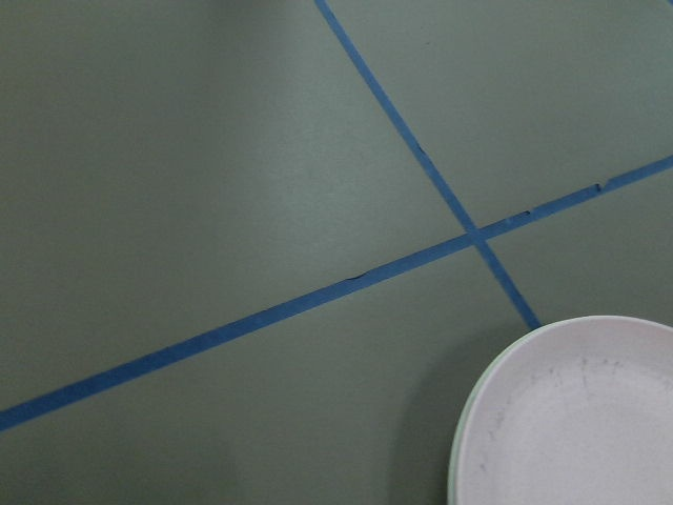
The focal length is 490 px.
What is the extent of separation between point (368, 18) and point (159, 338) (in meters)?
0.327

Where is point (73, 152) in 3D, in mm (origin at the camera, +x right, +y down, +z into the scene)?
(-177, -69, 327)

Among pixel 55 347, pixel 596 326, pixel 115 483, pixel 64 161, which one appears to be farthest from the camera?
pixel 64 161

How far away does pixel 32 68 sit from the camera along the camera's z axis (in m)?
0.353

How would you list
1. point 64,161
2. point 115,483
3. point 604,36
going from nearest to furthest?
point 115,483 < point 64,161 < point 604,36

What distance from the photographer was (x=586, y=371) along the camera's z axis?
11.60 inches

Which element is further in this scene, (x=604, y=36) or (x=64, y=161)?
(x=604, y=36)

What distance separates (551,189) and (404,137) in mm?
121

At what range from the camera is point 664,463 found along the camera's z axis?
284 mm

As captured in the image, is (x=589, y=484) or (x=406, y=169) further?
(x=406, y=169)

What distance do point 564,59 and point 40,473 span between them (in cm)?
50.4

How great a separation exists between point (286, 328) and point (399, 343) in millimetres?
70

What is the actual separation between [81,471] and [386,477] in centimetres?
15.8

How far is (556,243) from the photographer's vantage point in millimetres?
355

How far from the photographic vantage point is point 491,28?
17.81 inches

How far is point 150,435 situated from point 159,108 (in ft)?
0.738

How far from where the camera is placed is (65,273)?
0.953 feet

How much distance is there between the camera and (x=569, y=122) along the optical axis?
1.359ft

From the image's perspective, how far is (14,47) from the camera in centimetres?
35.9

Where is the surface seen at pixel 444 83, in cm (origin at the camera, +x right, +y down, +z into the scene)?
(9.0, -14.5, 41.2)

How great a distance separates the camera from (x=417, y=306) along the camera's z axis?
1.035ft

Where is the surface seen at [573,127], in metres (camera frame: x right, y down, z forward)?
(0.199, -0.108, 0.412)

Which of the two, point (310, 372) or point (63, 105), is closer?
point (310, 372)
